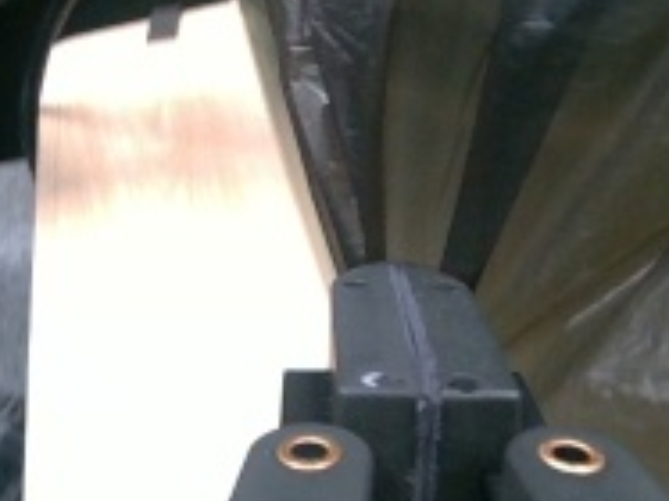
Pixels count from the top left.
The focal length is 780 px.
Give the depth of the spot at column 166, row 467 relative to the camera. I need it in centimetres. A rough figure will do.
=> ~27 cm
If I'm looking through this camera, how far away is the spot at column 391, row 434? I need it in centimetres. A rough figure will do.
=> ~8 cm
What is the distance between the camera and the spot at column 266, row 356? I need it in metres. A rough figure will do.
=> ~0.31 m
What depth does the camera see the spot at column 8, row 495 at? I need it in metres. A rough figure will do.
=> ~0.34 m
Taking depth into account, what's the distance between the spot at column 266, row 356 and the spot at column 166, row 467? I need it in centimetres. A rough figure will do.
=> ~6 cm
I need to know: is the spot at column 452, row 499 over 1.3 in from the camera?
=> yes
